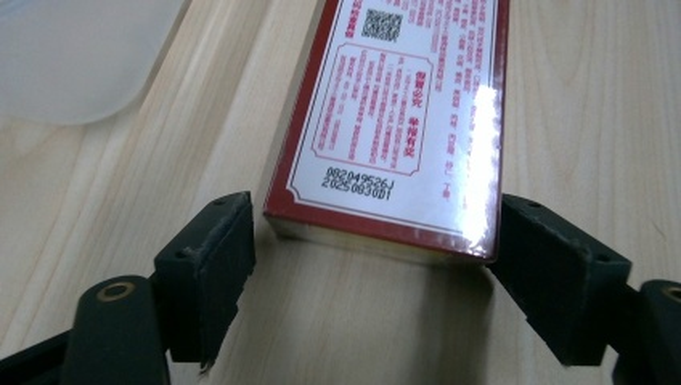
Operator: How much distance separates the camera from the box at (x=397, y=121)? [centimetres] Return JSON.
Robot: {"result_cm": 9.6}
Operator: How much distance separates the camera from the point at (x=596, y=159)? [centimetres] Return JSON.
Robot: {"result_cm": 12.3}
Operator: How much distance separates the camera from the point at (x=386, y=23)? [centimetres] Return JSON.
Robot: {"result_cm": 10.7}
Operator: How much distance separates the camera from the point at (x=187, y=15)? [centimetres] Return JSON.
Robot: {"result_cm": 13.7}
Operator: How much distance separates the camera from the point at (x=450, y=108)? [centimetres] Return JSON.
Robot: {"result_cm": 9.8}
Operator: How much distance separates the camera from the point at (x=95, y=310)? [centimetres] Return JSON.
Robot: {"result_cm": 5.5}
